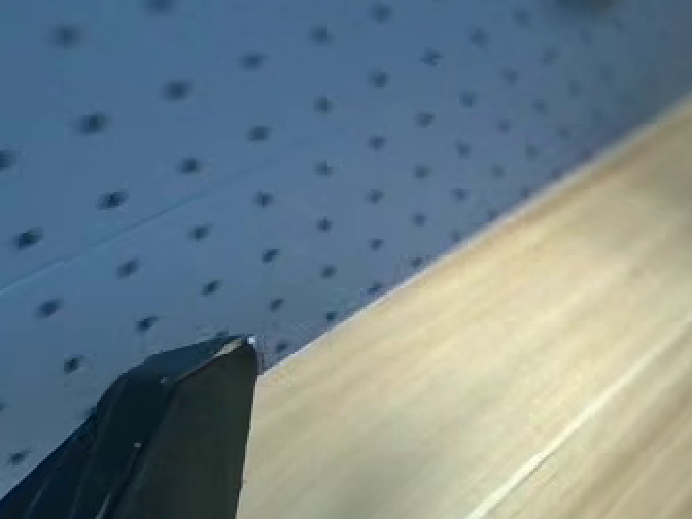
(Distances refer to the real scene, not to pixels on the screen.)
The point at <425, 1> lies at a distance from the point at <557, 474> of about 168 mm.
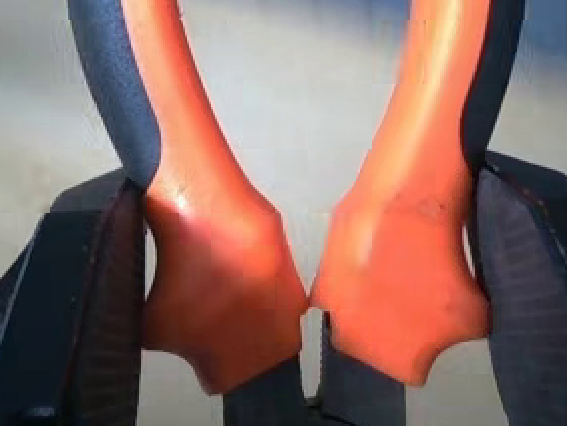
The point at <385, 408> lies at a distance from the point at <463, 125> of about 33 mm.
